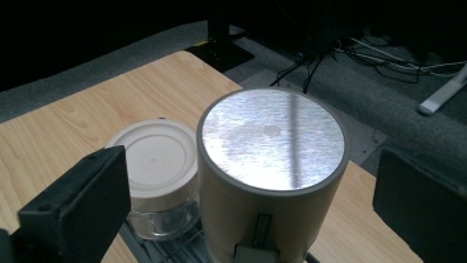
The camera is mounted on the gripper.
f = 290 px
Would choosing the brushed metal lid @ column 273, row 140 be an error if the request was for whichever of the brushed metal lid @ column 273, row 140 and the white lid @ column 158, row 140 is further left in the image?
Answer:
yes
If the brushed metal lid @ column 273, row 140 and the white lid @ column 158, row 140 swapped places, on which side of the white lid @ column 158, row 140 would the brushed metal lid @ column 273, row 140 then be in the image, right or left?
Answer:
left
